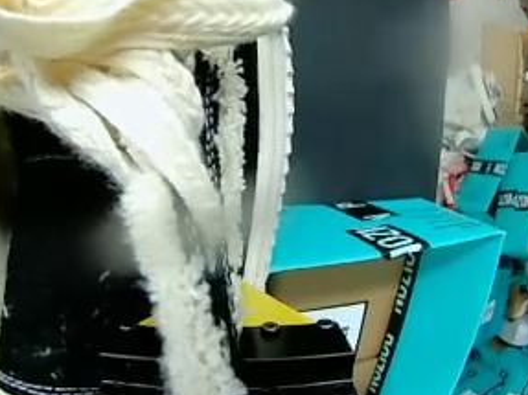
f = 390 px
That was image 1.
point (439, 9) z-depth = 0.456 m
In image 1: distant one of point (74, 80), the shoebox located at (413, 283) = the shoebox located at (413, 283)
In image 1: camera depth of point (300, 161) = 0.445 m
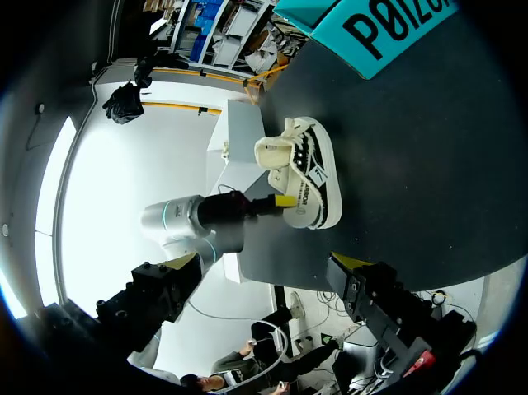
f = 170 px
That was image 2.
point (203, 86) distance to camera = 1.800 m
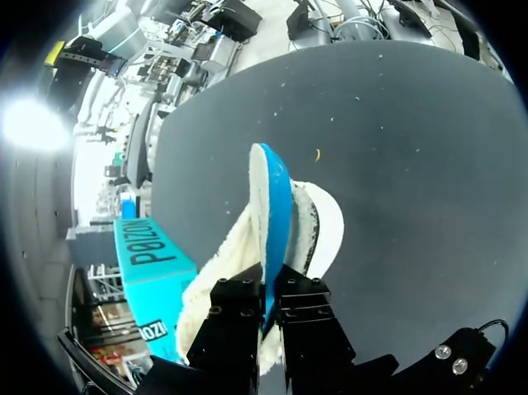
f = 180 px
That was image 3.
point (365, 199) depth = 0.132 m
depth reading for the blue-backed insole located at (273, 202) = 0.090 m
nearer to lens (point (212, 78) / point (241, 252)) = point (241, 252)
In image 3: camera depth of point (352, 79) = 0.129 m
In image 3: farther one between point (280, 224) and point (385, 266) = point (385, 266)
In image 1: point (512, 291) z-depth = 1.513 m
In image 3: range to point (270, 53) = 1.109 m
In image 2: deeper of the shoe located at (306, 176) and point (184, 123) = point (184, 123)
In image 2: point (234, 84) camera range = 2.020 m
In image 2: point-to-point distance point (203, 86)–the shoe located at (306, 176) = 2.204 m
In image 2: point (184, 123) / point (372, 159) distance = 2.035 m
